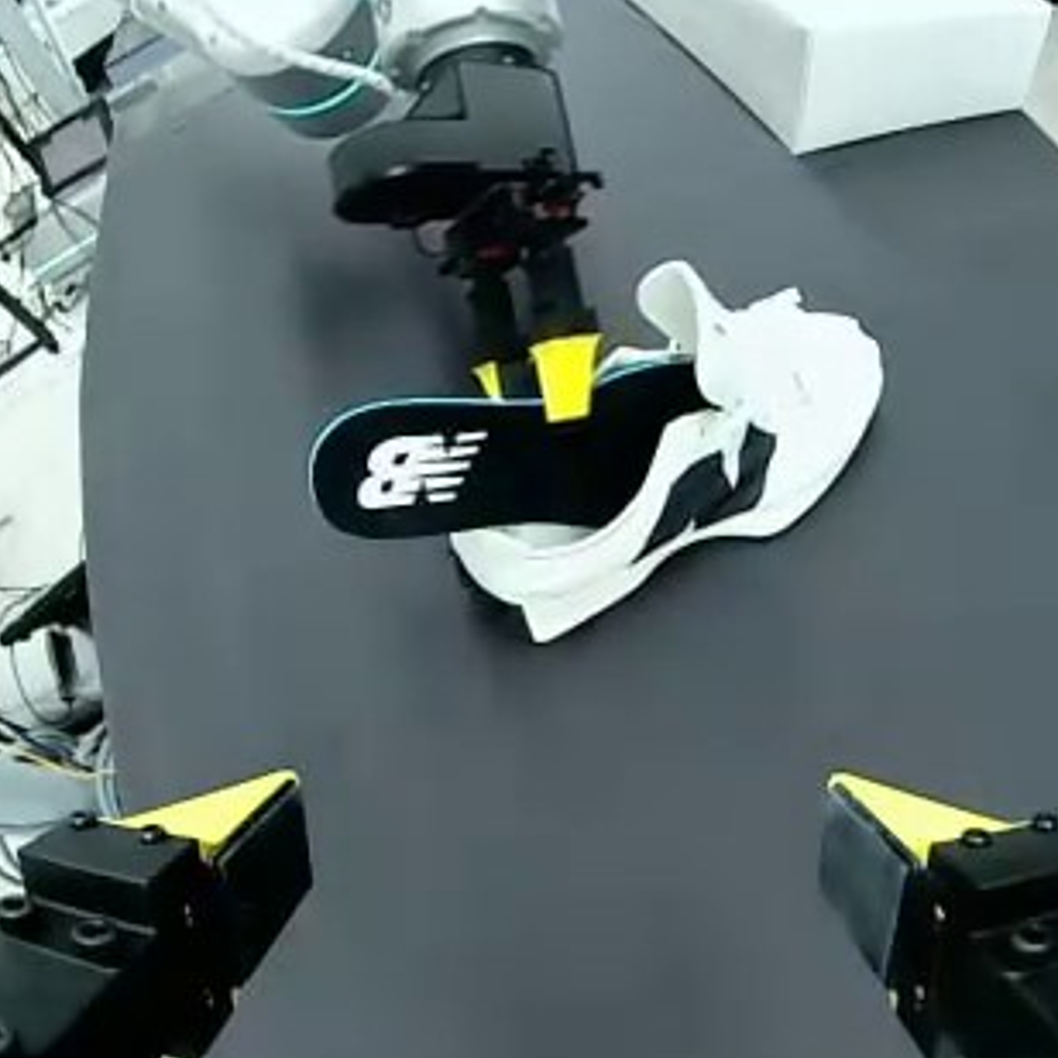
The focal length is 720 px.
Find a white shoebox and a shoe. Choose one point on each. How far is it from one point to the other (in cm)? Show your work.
White shoebox: at (833, 8), depth ≈ 42.6 cm
Shoe: at (747, 462), depth ≈ 38.7 cm
Difference across the image ≈ 38.2 cm
Depth difference = 42.6 - 38.7 = 3.9 cm
Straight-line distance = √(difference across the image² + depth difference²) = √(38.2² + 3.9²) = 38.4 cm
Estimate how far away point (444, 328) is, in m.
0.520
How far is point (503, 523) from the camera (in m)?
0.347
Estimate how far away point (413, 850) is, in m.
0.389
